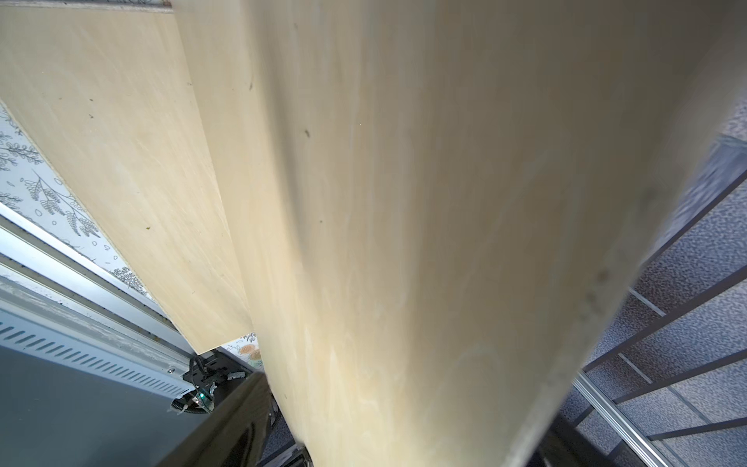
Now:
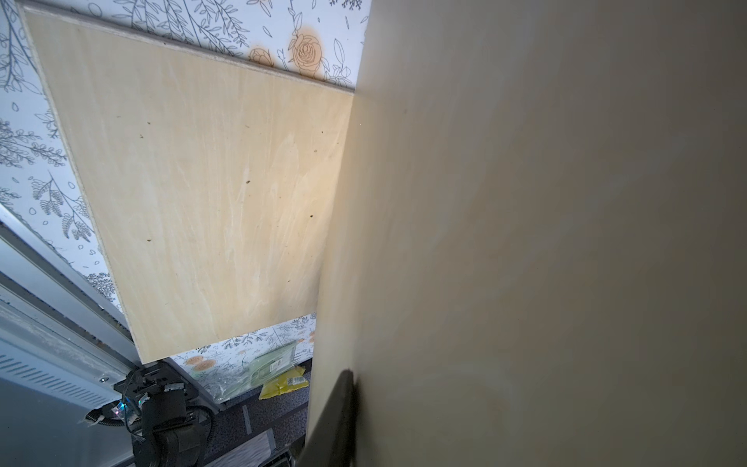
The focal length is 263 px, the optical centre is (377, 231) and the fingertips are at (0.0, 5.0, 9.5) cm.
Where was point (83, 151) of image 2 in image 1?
[46, 142]
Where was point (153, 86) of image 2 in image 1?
[76, 56]
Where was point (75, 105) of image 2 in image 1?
[16, 94]
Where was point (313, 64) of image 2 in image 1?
out of view
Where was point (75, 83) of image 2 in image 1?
[5, 70]
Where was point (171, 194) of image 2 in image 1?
[146, 175]
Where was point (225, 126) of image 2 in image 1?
[166, 87]
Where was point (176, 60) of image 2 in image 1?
[84, 19]
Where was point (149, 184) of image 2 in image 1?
[121, 167]
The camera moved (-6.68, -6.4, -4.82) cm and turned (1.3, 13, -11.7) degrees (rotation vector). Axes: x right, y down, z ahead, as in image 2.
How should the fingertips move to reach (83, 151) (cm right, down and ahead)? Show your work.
Same point in image 1: (46, 142)
Lens distortion: small
Without the rotation = (46, 142) rotated by (-1.3, -13, 11.7) degrees = (-125, 14)
Disparity in x = -125 − 83 = -208 px
Pixels from centre = -125 − 377 = -502 px
Depth = (focal length × move right − pixels from centre × move ahead) / disparity = (263 × (-6.68) − (-502) × (-4.82)) / (-208) = (-1756.84 − 2419.64) / (-208) = -4176.48 / (-208) = 20.1 cm
Right of the camera ≈ -22.6 cm
Down from the camera ≈ -5.8 cm
From the fingertips = (right, down, depth) − fingertips = (-22.6, -5.8, 20.1) − (0.0, 5.0, 9.5) = (-22.6, -10.8, 10.6) cm
Would closing now pinch that exact spot? no
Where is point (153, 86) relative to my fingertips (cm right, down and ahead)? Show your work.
Same point in image 1: (76, 56)
Lens distortion: small
Without the rotation = (76, 56) rotated by (-1.3, -13, 11.7) degrees = (-38, -79)
Disparity in x = -38 − 153 = -191 px
Pixels from centre = -38 − 377 = -415 px
Depth = (focal length × move right − pixels from centre × move ahead) / disparity = (263 × (-6.68) − (-415) × (-4.82)) / (-191) = (-1756.84 − 2000.3) / (-191) = -3757.14 / (-191) = 19.7 cm
Right of the camera ≈ -16.8 cm
Down from the camera ≈ -10.2 cm
From the fingertips = (right, down, depth) − fingertips = (-16.8, -10.2, 19.7) − (0.0, 5.0, 9.5) = (-16.8, -15.2, 10.2) cm
Would closing now pinch that exact spot? no
